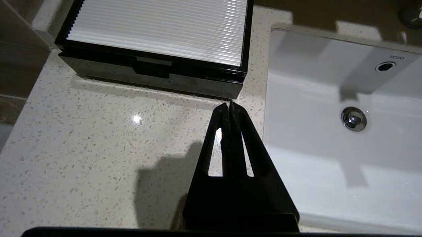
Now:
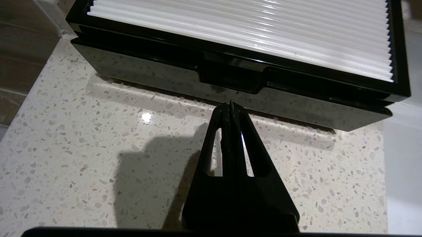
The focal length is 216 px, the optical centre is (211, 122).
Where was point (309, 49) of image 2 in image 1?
[194, 51]
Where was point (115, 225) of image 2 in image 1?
[93, 162]
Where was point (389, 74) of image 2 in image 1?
[237, 61]
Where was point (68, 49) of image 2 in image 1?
[56, 59]
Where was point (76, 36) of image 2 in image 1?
[61, 51]
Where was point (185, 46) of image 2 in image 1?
[123, 54]
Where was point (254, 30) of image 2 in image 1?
[163, 42]
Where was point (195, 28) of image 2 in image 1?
[129, 43]
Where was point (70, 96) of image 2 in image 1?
[60, 89]
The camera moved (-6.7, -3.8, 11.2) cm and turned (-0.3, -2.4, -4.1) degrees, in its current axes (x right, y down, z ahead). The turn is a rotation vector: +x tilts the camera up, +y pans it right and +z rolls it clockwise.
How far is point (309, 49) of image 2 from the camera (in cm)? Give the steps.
Match in image 1: (194, 51)
Lens distortion: small
Without the rotation = (194, 51) rotated by (0.3, 2.4, 4.1) degrees = (208, 49)
Disparity in x = 208 − 309 = -101 px
Pixels from centre = 208 − 211 = -3 px
Depth = (focal length × move right − pixels from centre × move ahead) ÷ disparity = (216 × (-6.7) − (-3) × 11.2) ÷ (-101) = (-1447.2 − (-33.6)) ÷ (-101) = -1413.6 ÷ (-101) = 14.0 cm
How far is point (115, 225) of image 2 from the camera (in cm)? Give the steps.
Match in image 1: (93, 162)
Lens distortion: small
Without the rotation = (93, 162) rotated by (0.3, 2.4, 4.1) degrees = (102, 152)
Disparity in y = 152 − 225 = -73 px
Pixels from centre = 152 − 122 = 30 px
Depth = (focal length × move down − pixels from centre × move ahead) ÷ disparity = (216 × (-3.8) − 30 × 11.2) ÷ (-73) = (-820.8 − 336) ÷ (-73) = -1156.8 ÷ (-73) = 15.8 cm
